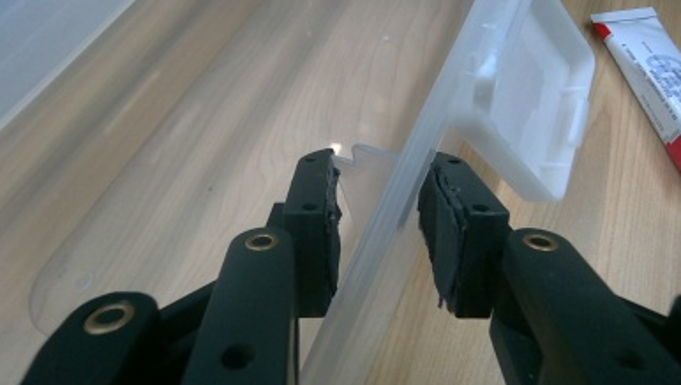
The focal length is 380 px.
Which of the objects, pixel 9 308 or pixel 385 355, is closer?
pixel 385 355

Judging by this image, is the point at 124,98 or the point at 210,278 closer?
the point at 210,278

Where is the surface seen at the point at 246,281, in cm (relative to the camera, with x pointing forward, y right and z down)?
(6.6, -1.6, 1.5)

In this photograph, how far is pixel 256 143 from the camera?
21.8 centimetres

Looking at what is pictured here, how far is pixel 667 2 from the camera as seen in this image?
222 millimetres

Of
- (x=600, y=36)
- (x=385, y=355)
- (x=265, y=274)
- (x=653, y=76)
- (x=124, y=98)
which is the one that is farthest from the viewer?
(x=124, y=98)

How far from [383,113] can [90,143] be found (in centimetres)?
17.9

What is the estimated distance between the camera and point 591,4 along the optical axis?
0.759 feet

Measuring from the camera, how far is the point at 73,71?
26.3 cm

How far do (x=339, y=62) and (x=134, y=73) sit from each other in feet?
0.461

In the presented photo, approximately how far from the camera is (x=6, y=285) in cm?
20.0

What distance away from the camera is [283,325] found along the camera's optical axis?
0.057 meters

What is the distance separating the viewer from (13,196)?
8.87 inches

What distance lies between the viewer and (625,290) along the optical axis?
15.2cm

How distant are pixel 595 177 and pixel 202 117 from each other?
21.6 centimetres

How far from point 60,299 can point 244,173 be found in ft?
0.349

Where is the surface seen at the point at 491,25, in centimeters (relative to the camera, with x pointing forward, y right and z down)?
(9.1, 3.6, -4.0)

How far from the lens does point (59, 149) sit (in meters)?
0.236

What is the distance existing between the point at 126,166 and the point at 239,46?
0.107 metres

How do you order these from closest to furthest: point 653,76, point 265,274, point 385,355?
point 265,274 → point 385,355 → point 653,76

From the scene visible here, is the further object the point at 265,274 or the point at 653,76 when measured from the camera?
the point at 653,76

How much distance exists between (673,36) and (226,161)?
0.262 m

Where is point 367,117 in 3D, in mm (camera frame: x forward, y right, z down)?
(215, 16, -42)
